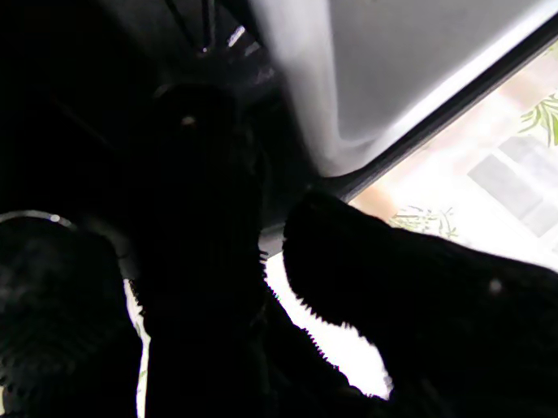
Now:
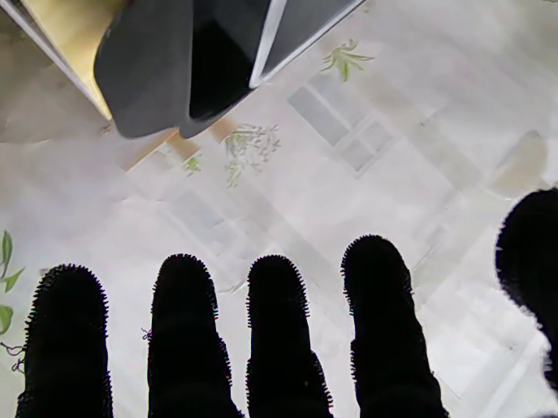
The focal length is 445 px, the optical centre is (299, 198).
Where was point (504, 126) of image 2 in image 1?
out of view
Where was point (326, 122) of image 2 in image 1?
[528, 202]
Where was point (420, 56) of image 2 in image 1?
out of view
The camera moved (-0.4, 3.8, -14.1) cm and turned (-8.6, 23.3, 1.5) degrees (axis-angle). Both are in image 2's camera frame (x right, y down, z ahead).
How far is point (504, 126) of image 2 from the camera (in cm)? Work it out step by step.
Same point in image 1: out of view, so can't triangulate
Estimated depth ≈ 70.4 cm
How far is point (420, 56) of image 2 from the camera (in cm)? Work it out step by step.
Same point in image 1: out of view, so can't triangulate
Estimated depth ≈ 70.5 cm
